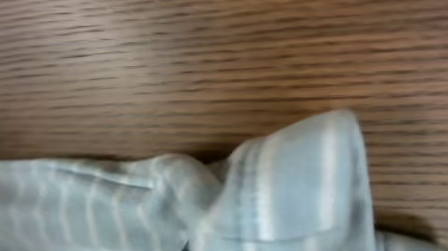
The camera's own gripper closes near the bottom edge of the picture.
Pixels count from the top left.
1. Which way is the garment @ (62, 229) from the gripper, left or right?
Left
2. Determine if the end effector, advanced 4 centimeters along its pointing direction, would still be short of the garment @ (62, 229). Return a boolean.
False
